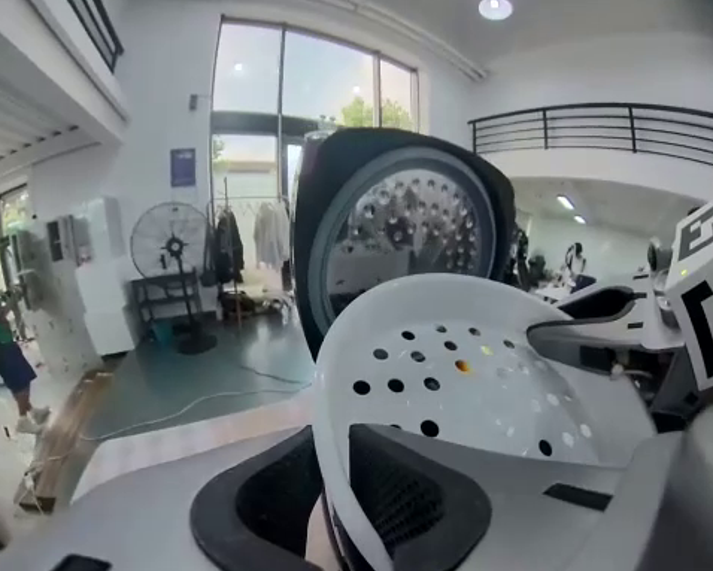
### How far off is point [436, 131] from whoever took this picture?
380 centimetres

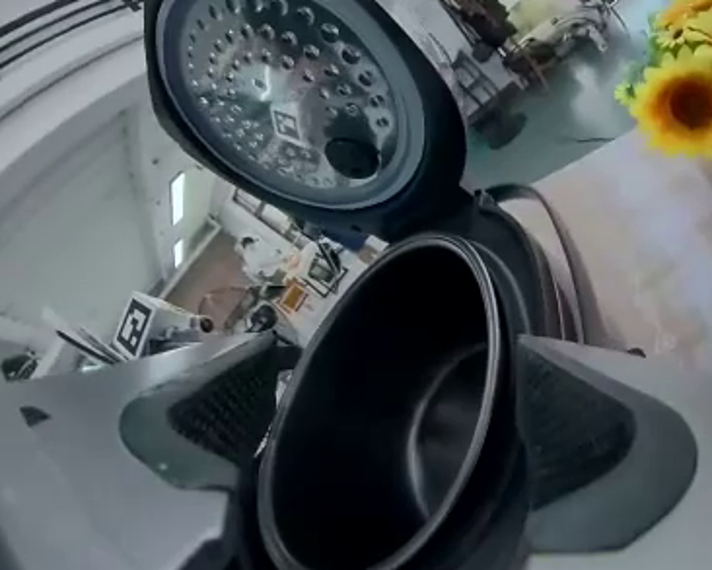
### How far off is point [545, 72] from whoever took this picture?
173 centimetres

